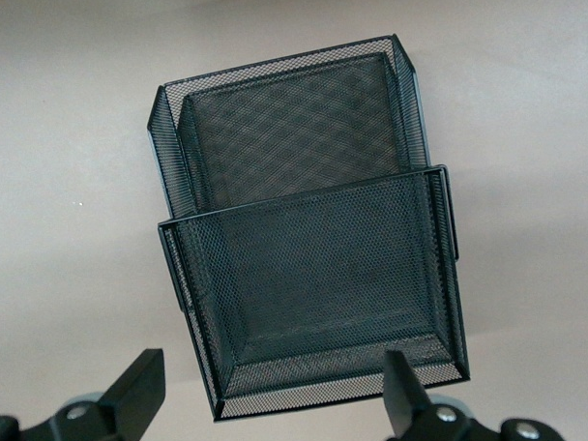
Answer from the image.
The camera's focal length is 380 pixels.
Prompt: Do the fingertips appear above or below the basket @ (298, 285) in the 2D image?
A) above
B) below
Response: B) below

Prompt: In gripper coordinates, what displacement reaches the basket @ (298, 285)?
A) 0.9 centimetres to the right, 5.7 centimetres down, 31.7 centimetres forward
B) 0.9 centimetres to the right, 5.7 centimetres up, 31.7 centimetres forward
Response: A) 0.9 centimetres to the right, 5.7 centimetres down, 31.7 centimetres forward

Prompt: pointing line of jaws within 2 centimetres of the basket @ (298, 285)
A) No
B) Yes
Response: A) No

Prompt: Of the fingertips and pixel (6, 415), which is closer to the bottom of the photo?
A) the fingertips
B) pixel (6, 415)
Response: B) pixel (6, 415)

